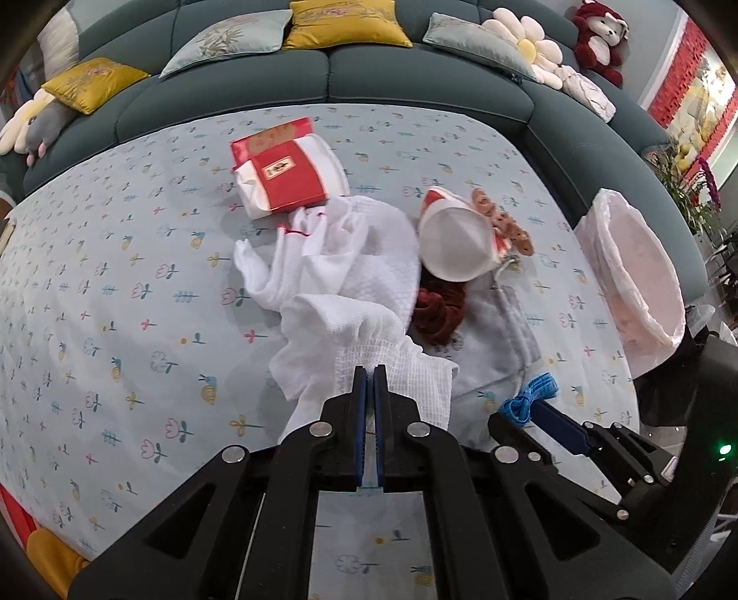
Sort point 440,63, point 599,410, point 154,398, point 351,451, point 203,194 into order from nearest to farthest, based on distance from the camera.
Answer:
point 351,451, point 154,398, point 599,410, point 203,194, point 440,63

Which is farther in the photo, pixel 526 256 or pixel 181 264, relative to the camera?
pixel 526 256

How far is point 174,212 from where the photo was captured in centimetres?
23.0

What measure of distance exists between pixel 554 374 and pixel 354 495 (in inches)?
7.09

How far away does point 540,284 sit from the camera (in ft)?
0.774

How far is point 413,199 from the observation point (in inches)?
10.42

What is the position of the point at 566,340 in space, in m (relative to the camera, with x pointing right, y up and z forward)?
(0.177, -0.037, 0.211)

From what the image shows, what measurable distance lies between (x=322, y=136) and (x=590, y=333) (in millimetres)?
373

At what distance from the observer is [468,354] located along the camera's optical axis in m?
0.194

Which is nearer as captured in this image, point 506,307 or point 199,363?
point 199,363

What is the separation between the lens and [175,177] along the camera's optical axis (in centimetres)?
25.6

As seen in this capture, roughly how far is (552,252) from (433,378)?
0.742ft

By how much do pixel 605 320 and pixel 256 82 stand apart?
0.901 metres

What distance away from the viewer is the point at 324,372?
0.137 metres

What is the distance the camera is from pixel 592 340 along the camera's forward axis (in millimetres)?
214

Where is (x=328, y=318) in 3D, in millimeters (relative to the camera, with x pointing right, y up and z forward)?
(-19, -9, 132)

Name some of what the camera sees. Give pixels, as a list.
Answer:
- white cloth (352, 292)

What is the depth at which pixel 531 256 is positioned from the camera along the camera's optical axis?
0.823 ft
